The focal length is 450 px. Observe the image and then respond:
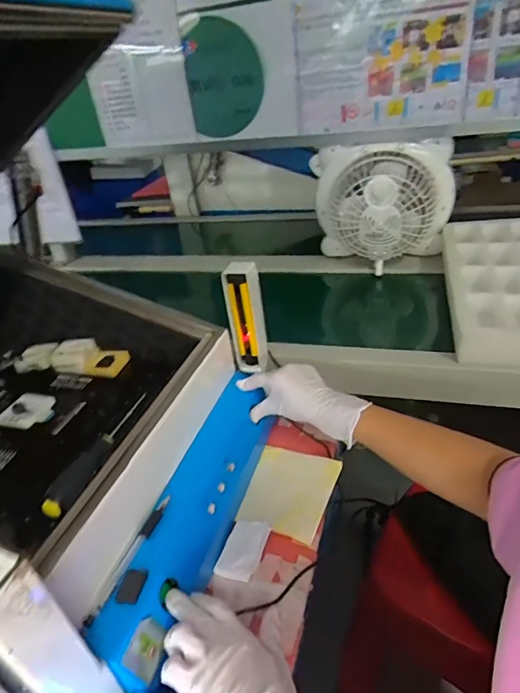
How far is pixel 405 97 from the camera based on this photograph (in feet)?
2.471

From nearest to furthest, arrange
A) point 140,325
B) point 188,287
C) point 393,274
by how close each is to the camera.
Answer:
point 140,325, point 393,274, point 188,287

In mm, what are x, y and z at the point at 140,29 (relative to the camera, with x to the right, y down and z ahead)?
(-209, -553, 784)

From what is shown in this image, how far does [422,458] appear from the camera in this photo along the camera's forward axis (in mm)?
482

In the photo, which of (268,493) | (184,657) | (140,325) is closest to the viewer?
(184,657)

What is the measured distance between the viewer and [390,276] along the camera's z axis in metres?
0.899

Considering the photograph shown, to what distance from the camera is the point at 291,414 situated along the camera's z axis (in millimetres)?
578

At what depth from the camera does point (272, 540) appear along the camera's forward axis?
51.2cm

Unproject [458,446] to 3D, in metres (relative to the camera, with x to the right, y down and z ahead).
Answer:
(0.207, 0.105, 0.469)

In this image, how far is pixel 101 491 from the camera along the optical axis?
0.446 m

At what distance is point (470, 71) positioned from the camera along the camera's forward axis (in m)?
0.705

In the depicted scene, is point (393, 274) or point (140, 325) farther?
point (393, 274)

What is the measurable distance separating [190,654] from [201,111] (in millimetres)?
861

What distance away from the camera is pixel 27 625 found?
276mm

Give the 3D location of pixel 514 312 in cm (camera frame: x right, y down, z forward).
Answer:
(37.0, -5.0, 65.2)

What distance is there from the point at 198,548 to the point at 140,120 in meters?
0.804

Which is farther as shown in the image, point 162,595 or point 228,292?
point 228,292

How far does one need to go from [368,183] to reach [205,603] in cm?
68.2

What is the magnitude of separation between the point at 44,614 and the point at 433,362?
0.535 m

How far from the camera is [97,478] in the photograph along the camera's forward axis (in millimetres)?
453

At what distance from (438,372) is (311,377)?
0.604ft

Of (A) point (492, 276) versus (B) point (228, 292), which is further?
(A) point (492, 276)

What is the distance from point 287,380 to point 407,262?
457mm
